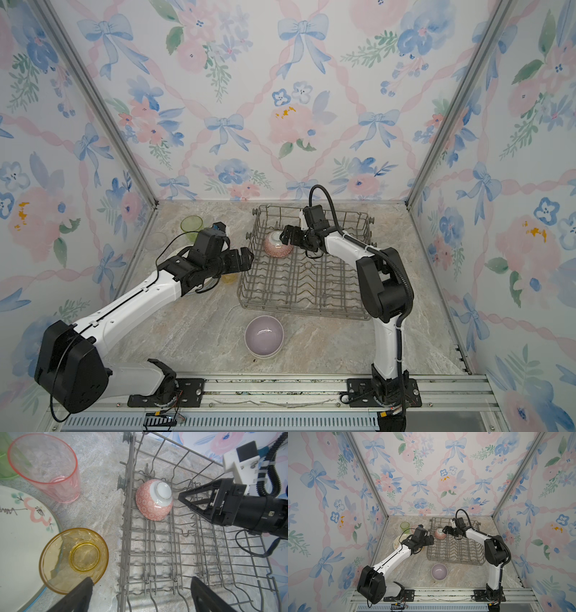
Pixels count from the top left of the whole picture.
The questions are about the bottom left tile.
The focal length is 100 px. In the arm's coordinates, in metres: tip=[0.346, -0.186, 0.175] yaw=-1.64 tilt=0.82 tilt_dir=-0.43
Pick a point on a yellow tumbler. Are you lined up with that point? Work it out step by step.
Yellow tumbler: at (73, 559)
Spot straight below the gripper: (116, 567)
Offset right in the image ≈ -0.090 m
Offset up in the image ≈ 0.018 m
Image right, in the arm's axes = (cos(yaw), sin(yaw)) = (cos(-1.64), sin(-1.64)) = (-0.069, -0.998)
Image up, in the arm's axes = (-sin(yaw), cos(yaw)) = (0.998, -0.069)
Move = offset right × image right + offset up × image up = -0.090 × (-0.069, -0.998) + 0.018 × (0.998, -0.069) = (0.024, 0.089) m
Target = tip + move = (0.346, -0.186) + (0.024, 0.089) = (0.370, -0.097) m
Length of the move = √(0.024² + 0.089²) = 0.092 m
Lined up (within 0.02 m)? 0.092 ≥ 0.02, so no
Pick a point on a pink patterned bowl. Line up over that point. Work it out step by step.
Pink patterned bowl: at (153, 502)
Spot straight below the gripper: (116, 567)
Offset right in the image ≈ 0.074 m
Offset up in the image ≈ 0.144 m
Image right, in the arm's axes = (cos(yaw), sin(yaw)) = (cos(-1.64), sin(-1.64)) = (-0.069, -0.998)
Image up, in the arm's axes = (-sin(yaw), cos(yaw)) = (0.998, -0.069)
Move = offset right × image right + offset up × image up = 0.074 × (-0.069, -0.998) + 0.144 × (0.998, -0.069) = (0.139, -0.084) m
Target = tip + move = (0.346, -0.186) + (0.139, -0.084) = (0.485, -0.270) m
Length of the move = √(0.139² + (-0.084)²) = 0.162 m
Lined up already (within 0.02 m)? 0.162 ≥ 0.02, so no
